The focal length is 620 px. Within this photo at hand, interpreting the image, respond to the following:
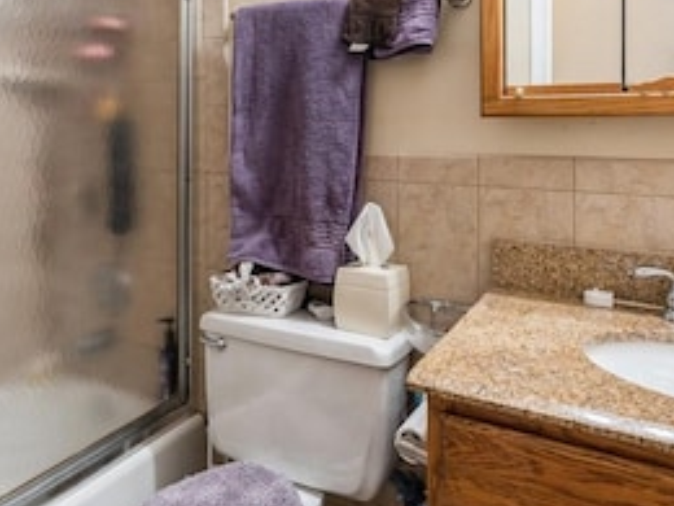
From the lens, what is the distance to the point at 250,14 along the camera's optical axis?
56.9 inches

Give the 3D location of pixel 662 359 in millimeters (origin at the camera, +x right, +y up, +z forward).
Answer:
(549, -164, 1136)

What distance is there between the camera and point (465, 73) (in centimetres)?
133

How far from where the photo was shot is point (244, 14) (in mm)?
1450

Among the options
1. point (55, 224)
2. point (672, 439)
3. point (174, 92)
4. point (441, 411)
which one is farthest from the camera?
point (174, 92)

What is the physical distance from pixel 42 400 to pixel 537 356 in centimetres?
108

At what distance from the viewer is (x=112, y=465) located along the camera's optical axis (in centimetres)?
160

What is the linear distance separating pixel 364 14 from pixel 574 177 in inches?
22.1

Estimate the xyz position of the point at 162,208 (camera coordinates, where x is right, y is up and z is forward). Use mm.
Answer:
(-489, 136, 1685)

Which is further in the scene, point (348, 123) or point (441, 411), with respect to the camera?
point (348, 123)

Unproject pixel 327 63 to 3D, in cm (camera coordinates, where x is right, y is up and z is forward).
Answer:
(-2, 45, 138)

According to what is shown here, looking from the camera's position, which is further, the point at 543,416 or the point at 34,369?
the point at 34,369

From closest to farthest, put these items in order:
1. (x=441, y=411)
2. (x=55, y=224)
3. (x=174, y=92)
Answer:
1. (x=441, y=411)
2. (x=55, y=224)
3. (x=174, y=92)

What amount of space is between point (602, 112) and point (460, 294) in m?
0.50

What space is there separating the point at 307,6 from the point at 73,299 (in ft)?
2.92

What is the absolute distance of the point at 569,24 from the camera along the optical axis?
1185mm

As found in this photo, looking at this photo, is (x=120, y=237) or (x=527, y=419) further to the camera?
(x=120, y=237)

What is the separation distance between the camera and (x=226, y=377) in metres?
1.48

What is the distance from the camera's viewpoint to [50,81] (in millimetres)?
1297

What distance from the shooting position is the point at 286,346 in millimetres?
1390

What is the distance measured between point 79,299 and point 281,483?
2.06ft

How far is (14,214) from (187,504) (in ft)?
2.23

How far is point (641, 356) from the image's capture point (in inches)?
44.9
